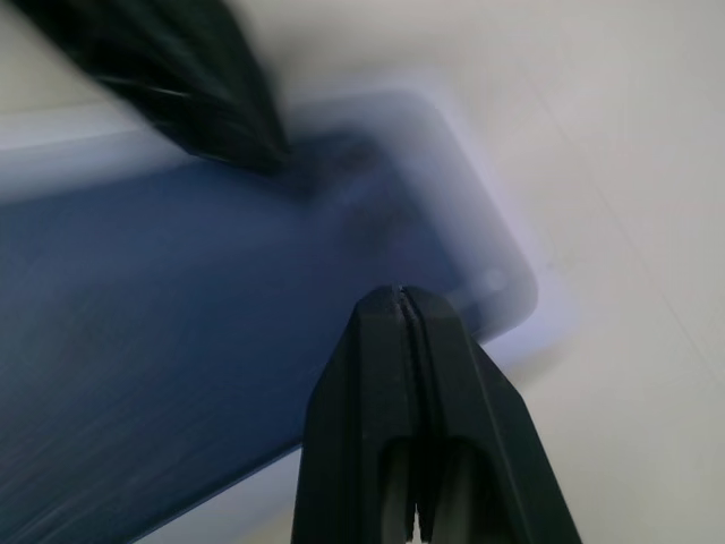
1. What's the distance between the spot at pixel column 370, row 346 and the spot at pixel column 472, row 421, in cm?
Around 1.9 cm
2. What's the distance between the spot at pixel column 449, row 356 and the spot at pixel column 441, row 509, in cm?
Around 2.2 cm
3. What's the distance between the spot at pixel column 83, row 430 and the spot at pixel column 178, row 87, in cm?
Around 7.2 cm
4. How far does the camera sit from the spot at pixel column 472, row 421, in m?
Around 0.059 m
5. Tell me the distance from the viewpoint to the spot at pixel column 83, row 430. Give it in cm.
Around 8.8 cm
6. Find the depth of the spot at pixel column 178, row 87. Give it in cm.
Around 9.2 cm
